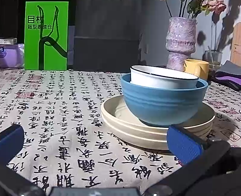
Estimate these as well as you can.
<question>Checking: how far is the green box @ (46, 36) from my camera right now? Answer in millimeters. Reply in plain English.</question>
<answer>That's 826 millimetres.</answer>
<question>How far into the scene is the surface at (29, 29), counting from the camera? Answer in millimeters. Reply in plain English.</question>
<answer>804 millimetres from the camera.</answer>
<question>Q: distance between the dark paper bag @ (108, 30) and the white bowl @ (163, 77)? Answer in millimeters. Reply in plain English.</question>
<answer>Somewhere around 594 millimetres.</answer>
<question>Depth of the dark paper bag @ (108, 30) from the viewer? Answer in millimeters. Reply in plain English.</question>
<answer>Looks like 858 millimetres.</answer>
